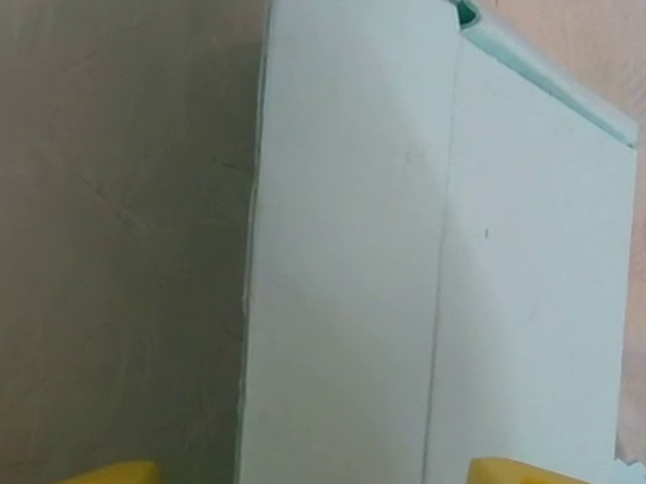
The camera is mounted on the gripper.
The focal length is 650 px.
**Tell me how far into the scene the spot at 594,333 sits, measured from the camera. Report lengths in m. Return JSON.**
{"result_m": 0.155}

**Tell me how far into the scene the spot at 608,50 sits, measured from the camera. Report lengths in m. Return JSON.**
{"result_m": 0.284}

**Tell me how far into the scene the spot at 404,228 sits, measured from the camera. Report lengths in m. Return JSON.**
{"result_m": 0.105}

